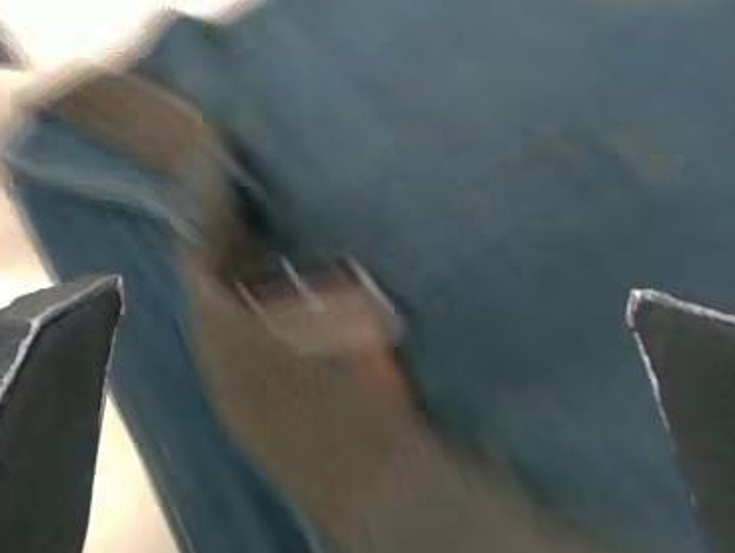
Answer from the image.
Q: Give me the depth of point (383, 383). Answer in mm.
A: 221 mm
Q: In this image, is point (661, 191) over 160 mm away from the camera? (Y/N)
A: Y
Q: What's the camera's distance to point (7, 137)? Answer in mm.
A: 330 mm
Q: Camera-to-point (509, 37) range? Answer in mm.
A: 323 mm
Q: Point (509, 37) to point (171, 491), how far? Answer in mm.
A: 221 mm
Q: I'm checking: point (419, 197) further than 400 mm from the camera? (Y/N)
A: N
